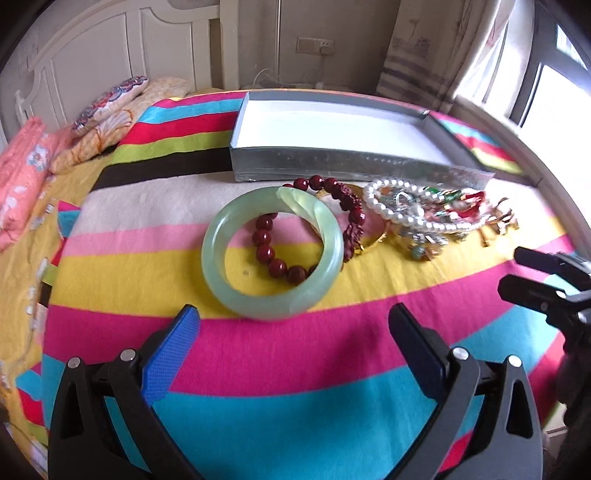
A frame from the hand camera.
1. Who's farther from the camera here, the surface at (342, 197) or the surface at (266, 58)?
the surface at (266, 58)
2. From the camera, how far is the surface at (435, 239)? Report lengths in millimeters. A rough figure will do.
142 millimeters
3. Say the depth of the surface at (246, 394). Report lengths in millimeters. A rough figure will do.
92 millimeters
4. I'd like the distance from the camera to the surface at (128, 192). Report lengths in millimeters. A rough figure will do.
171 millimeters
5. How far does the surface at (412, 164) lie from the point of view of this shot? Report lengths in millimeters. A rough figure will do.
181 millimeters
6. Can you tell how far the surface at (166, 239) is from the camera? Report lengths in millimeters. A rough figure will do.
143 millimeters
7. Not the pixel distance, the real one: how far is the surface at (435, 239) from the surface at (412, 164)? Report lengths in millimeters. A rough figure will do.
81 millimeters
